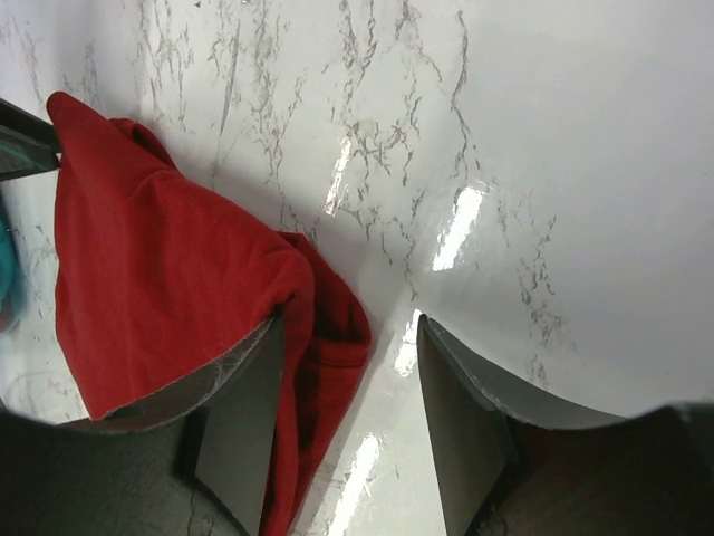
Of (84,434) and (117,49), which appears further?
(117,49)

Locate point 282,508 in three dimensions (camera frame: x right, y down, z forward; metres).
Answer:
(-0.032, 0.106, 0.192)

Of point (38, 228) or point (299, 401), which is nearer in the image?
point (299, 401)

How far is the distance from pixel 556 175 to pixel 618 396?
68 millimetres

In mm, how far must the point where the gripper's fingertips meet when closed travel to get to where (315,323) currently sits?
33

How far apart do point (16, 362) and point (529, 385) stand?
607 mm

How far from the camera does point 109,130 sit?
9.70 inches

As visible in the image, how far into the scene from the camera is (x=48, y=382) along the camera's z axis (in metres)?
0.446

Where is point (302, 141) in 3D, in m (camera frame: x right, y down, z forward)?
(-0.022, -0.055, 0.187)

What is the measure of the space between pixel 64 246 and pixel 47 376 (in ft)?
0.738

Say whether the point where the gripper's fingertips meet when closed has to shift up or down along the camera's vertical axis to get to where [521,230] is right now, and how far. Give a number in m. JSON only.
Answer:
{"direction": "up", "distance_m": 0.033}

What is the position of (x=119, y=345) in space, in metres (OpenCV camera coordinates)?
(-0.142, 0.046, 0.261)

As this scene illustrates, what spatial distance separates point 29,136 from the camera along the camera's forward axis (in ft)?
0.860

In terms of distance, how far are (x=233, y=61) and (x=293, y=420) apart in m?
0.166

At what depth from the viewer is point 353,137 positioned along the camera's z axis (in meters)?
0.171

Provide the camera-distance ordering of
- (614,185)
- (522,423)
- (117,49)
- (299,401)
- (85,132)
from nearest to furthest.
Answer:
(522,423) → (614,185) → (299,401) → (85,132) → (117,49)

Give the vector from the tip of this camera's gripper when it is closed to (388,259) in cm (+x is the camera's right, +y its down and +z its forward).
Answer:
(1.5, -2.4, 2.0)

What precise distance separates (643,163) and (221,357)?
121mm

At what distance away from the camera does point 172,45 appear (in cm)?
23.3

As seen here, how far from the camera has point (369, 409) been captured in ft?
0.611

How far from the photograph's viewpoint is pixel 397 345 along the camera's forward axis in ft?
0.566

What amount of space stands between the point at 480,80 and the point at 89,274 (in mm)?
261

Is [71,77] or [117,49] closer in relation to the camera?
[117,49]

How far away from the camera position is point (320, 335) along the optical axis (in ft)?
0.582

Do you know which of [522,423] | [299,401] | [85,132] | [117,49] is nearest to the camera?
[522,423]

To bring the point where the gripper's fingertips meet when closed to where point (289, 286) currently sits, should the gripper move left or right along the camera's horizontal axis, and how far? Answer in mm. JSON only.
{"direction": "left", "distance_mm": 23}

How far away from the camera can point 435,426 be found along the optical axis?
0.121 m
